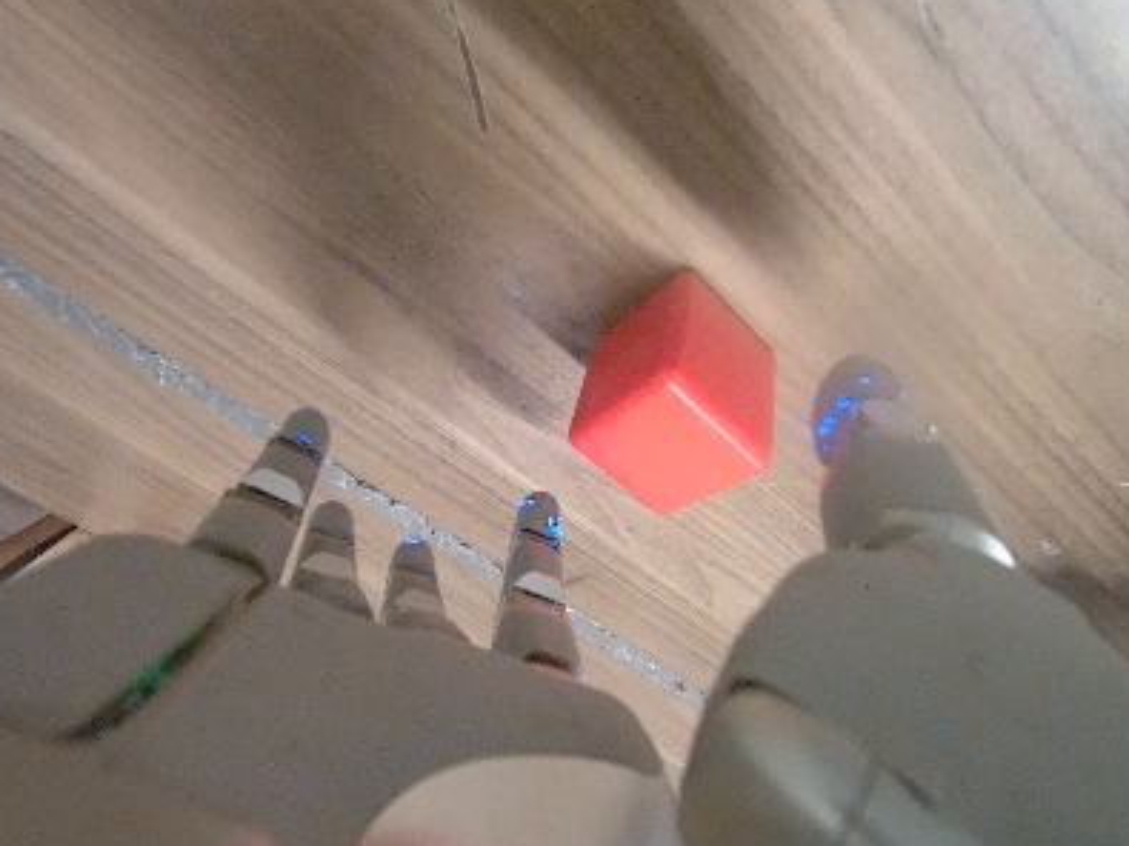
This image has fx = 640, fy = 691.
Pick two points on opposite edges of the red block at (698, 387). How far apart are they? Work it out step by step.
Actual size ≈ 5.6 cm
Edge pixels: (608, 472), (756, 333)
Size in pixels = √((756 − 608)² + (472 − 333)²) = 203 px
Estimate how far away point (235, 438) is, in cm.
30.8
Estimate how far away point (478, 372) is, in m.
0.230
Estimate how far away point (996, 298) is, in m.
0.161
